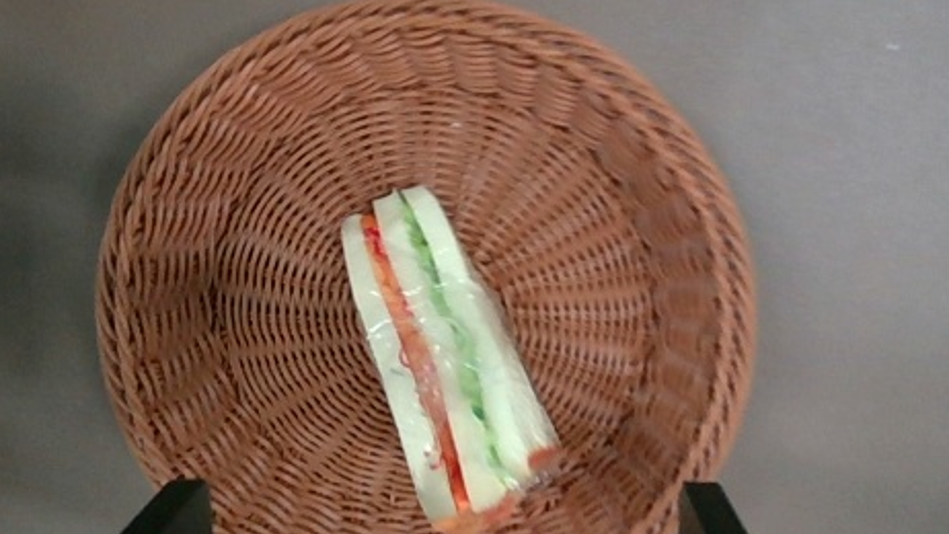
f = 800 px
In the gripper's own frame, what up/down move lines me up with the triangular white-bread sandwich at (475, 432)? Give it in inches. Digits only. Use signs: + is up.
-1.6
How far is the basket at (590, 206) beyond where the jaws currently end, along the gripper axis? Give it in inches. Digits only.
8.9
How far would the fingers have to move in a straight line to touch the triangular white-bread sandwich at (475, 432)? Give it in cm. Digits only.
13.4
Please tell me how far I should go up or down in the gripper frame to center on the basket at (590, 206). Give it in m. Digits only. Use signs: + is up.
0.031
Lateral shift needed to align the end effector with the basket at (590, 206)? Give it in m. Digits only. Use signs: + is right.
0.051
